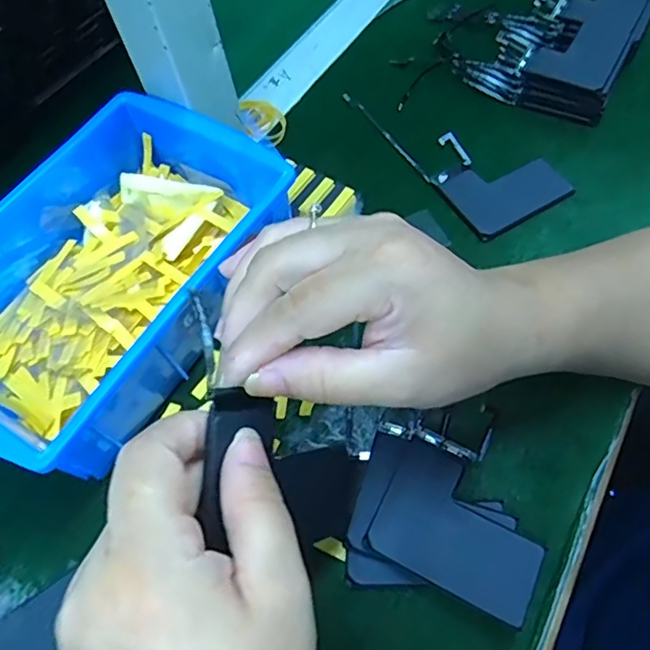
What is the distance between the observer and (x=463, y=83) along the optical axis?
1.378 feet

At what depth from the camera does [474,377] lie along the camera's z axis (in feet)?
0.674

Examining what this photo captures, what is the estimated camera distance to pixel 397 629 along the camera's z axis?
0.870 ft

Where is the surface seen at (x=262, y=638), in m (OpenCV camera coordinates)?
(-0.016, 0.084, 0.162)

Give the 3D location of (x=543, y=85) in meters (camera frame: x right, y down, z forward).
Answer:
(0.161, -0.176, 0.393)

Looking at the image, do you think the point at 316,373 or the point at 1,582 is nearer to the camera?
the point at 316,373

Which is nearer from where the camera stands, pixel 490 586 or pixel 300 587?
pixel 300 587

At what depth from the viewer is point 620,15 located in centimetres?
49.8

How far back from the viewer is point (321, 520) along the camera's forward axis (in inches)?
11.35

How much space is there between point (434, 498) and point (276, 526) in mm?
115

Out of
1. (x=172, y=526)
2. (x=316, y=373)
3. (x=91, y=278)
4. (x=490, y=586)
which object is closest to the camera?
(x=172, y=526)

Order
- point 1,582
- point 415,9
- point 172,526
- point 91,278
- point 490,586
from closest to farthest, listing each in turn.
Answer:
point 172,526
point 490,586
point 1,582
point 91,278
point 415,9

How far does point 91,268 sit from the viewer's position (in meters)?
0.340

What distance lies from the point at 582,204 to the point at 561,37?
0.168 meters

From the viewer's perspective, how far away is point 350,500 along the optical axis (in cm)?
29.2

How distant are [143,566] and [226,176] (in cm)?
25.6

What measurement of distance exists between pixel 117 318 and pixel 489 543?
225 millimetres

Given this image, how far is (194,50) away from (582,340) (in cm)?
26.4

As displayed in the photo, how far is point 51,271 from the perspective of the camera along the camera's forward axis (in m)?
0.351

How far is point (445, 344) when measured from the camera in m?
0.196

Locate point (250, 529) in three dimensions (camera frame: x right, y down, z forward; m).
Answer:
(-0.022, 0.062, 0.181)

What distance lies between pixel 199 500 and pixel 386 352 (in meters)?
0.079

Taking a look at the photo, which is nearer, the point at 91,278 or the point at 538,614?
the point at 538,614
